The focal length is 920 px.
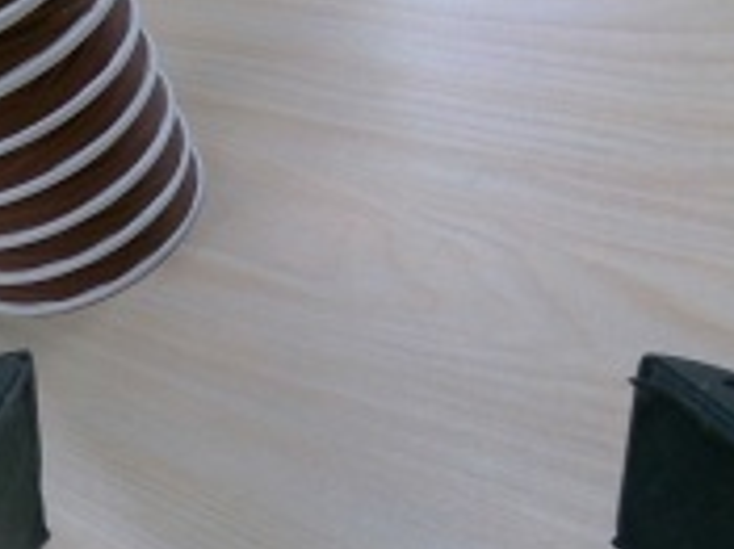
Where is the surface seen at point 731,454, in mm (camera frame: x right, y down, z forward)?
(33, 17, 86)

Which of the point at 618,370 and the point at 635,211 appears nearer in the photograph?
the point at 618,370

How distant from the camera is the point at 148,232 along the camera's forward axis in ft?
0.862

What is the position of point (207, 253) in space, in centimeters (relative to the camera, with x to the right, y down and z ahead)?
(-4.7, -0.6, 26.8)

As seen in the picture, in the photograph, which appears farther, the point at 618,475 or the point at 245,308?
the point at 245,308

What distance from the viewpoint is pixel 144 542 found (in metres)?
0.206

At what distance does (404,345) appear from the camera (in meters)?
0.232

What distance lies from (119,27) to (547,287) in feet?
0.423

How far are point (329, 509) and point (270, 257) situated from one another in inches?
3.33

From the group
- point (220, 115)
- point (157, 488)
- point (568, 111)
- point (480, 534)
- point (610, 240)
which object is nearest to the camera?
point (480, 534)

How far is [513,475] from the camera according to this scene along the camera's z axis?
0.203 m

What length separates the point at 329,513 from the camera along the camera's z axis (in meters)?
0.203

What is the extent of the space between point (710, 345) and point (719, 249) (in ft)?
0.099

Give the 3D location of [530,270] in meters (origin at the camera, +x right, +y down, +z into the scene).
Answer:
(0.041, -0.001, 0.242)

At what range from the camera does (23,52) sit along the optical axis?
21.2cm

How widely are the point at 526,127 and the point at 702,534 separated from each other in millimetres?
200

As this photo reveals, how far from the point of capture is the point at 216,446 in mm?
221

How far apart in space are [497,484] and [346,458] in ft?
0.115

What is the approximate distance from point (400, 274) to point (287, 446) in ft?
0.193

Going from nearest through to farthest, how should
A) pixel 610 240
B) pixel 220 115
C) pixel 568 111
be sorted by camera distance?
pixel 610 240 < pixel 568 111 < pixel 220 115

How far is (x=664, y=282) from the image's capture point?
231 millimetres

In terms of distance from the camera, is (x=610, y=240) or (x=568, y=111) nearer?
(x=610, y=240)

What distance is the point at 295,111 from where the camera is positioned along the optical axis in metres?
0.307
